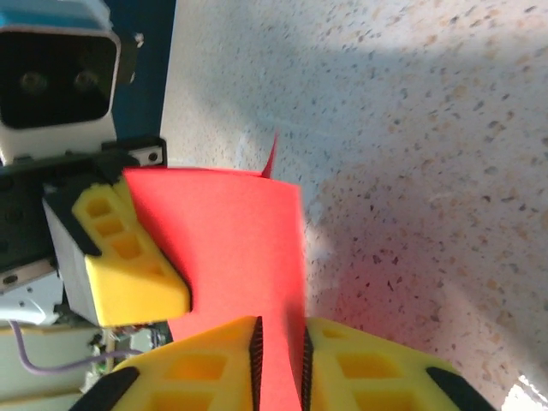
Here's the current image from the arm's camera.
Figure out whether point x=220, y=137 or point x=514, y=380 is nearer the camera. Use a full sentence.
Of point x=220, y=137 and point x=514, y=380, the one nearer the lens is point x=514, y=380.
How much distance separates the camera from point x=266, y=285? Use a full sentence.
The distance between the lens and point x=266, y=285 is 96 mm.
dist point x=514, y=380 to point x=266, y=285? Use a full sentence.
As the crow flies, point x=514, y=380 to point x=266, y=285 is 71 mm.
